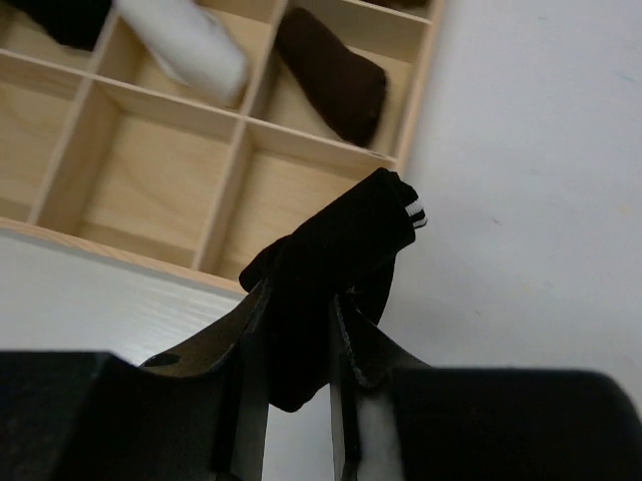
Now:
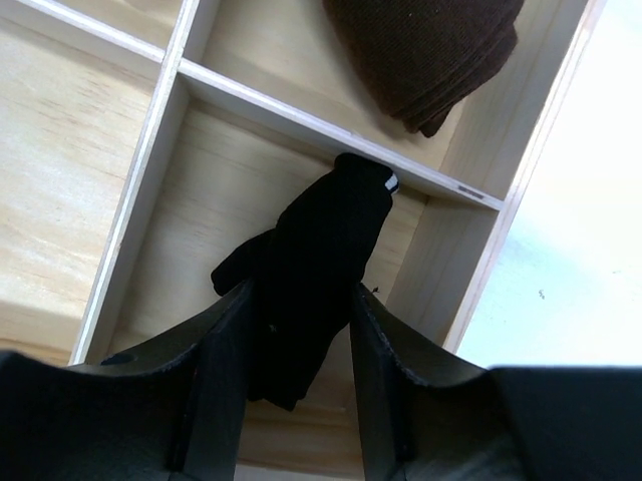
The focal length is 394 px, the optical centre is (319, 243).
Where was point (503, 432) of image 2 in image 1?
on the gripper
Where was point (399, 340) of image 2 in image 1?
on the gripper
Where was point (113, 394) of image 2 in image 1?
on the gripper
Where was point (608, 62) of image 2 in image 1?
[487, 89]
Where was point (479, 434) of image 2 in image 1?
on the gripper
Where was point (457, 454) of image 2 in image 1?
on the gripper
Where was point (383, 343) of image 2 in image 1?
on the gripper
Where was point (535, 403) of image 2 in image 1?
on the gripper
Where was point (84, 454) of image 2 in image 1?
on the gripper
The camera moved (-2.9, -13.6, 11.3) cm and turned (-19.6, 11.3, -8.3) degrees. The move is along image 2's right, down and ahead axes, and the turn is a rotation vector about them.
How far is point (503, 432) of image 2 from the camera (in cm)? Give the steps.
In image 1: it moves with the camera, so can't triangulate
Depth by eye ~ 3.3 cm
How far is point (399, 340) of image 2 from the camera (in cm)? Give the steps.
In image 1: it moves with the camera, so can't triangulate
Depth by eye ~ 8.9 cm
